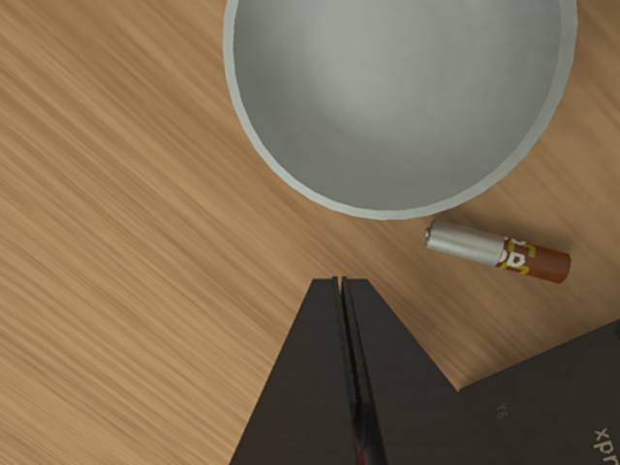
Say how far the bowl @ (396,94) is from the battery @ (498,251).
=> 2.3 inches
What distance separates the surface at (491,242) from the camera?
=> 5.3 inches
Say the depth of the bowl @ (396,94).
=> 4.9 inches
What depth does the camera see the battery @ (498,251) at?
=> 5.3 inches
